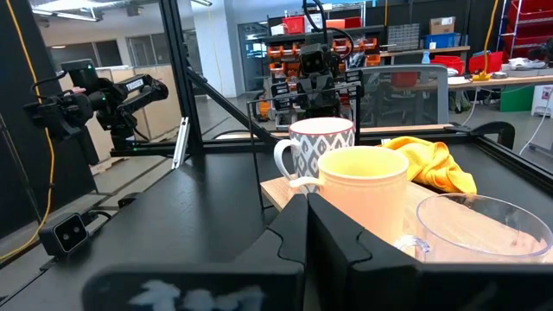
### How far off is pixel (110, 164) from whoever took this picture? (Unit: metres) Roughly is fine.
3.3 m

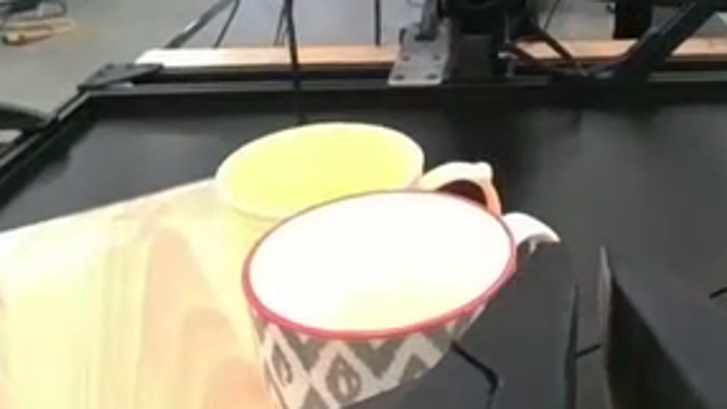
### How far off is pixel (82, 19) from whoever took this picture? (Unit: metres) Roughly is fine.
4.4 m

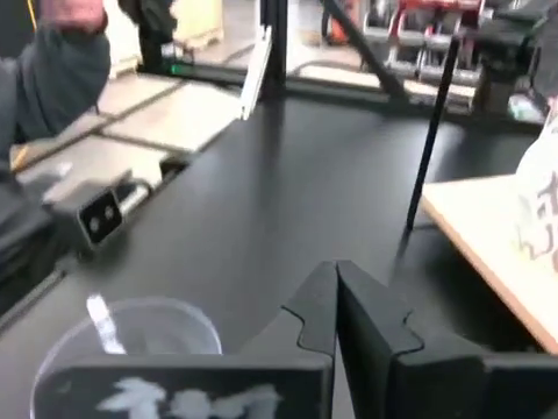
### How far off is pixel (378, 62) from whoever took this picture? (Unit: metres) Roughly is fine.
0.6 m

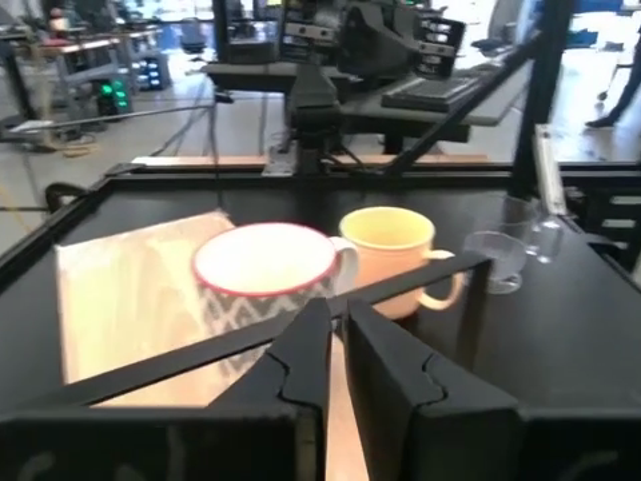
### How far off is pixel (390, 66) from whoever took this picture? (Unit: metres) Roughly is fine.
0.4 m

